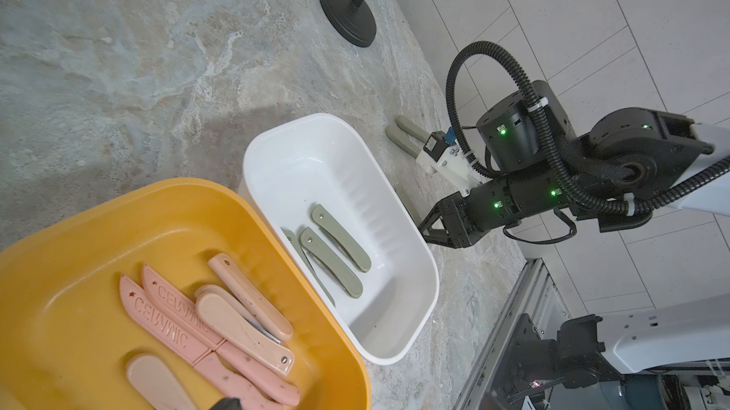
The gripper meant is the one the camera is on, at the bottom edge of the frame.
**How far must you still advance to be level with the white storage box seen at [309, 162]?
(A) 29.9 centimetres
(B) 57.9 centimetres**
(A) 29.9 centimetres

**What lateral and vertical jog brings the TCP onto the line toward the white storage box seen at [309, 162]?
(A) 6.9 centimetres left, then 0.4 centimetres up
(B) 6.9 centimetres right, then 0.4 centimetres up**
(A) 6.9 centimetres left, then 0.4 centimetres up

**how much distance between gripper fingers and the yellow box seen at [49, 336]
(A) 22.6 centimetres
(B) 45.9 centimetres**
(A) 22.6 centimetres

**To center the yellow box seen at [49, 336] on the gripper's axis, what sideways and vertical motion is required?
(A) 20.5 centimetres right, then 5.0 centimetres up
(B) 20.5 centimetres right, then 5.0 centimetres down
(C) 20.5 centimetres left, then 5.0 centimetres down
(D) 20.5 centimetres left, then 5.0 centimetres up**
(C) 20.5 centimetres left, then 5.0 centimetres down

